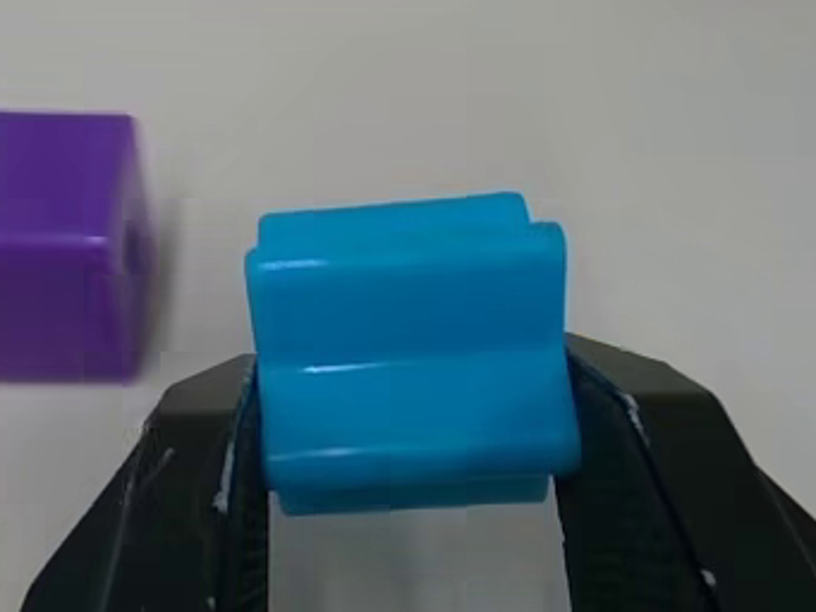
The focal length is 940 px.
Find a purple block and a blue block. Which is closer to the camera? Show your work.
Purple block: pixel (17, 242), depth: about 11.6 cm
Blue block: pixel (405, 319), depth: about 8.8 cm
Depths: 8.8 < 11.6
Closer: blue block
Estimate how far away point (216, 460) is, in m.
0.074
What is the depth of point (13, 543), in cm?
11.9
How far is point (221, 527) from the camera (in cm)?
6.8
